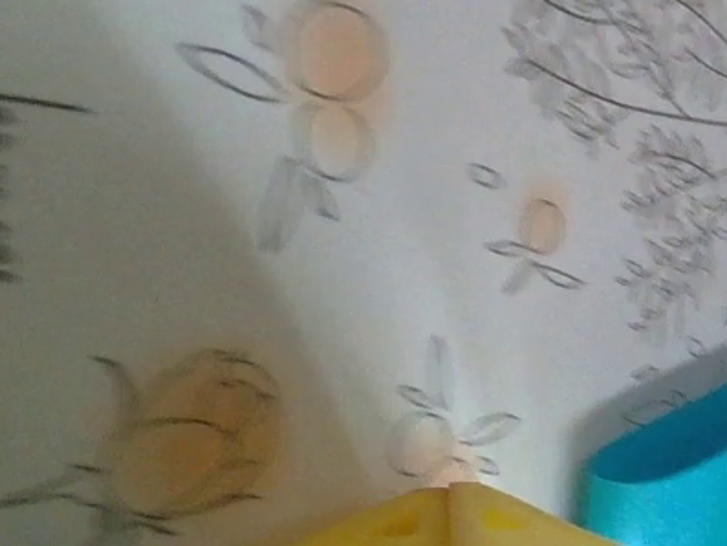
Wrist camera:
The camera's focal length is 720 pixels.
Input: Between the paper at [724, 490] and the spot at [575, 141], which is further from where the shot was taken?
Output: The paper at [724, 490].
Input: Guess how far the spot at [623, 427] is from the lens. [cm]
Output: 12.6 centimetres.
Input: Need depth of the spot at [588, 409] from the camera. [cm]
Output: 11.9 centimetres.
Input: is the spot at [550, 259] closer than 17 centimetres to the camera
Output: Yes.
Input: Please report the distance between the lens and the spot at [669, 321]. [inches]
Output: 5.2 inches.
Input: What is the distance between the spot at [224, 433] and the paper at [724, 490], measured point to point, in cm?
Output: 12.1 centimetres.
